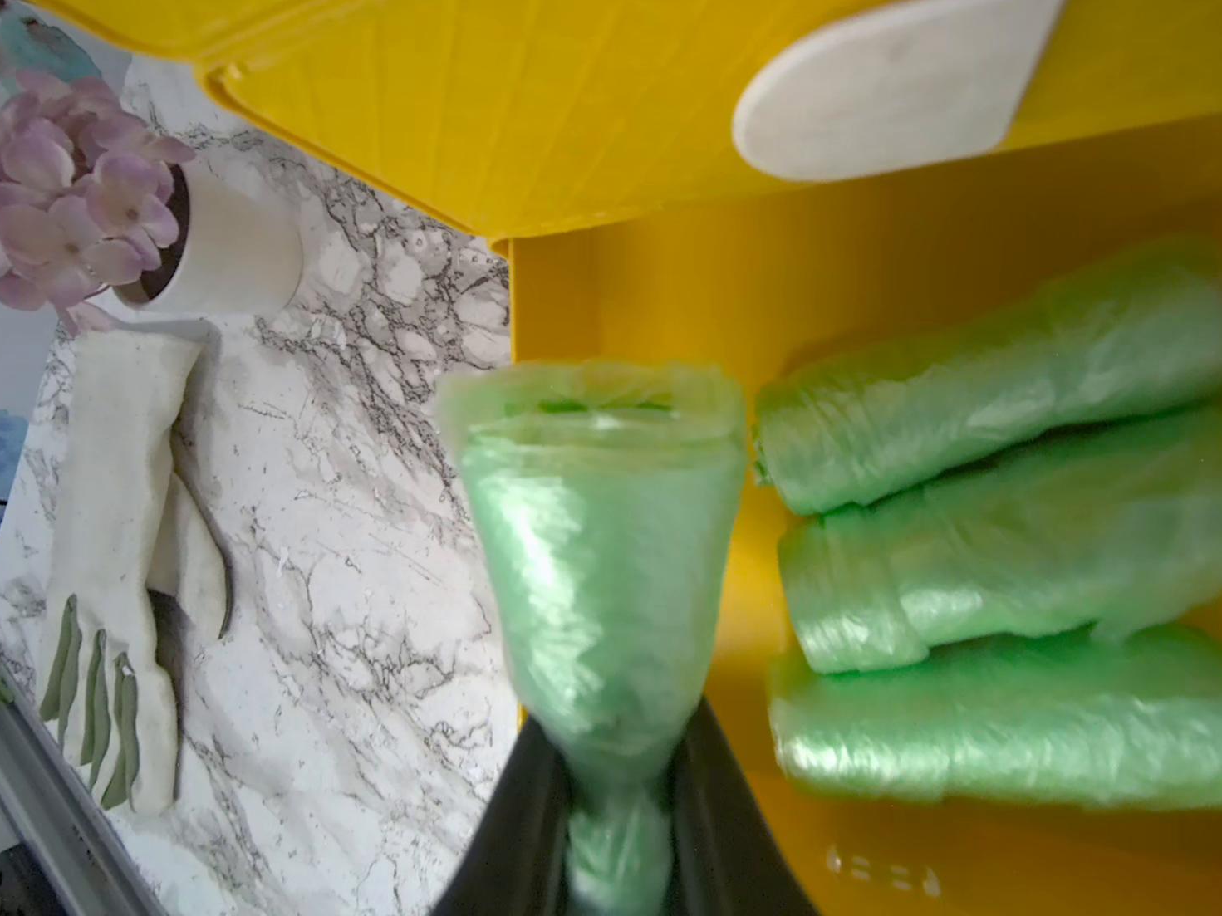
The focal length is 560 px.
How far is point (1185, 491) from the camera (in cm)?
11.5
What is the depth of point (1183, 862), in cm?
14.1
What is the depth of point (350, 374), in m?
0.271
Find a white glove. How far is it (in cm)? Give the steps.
Position in the image: (120, 523)
Edge pixels: (111, 808), (168, 332)
Span in the image = √((168 − 111)² + (808 − 332)²) = 479 px
Real span ≈ 26.0 cm
Depth = focal length × real span ÷ span in the image = 560 × 26.0 ÷ 479 = 30.4 cm
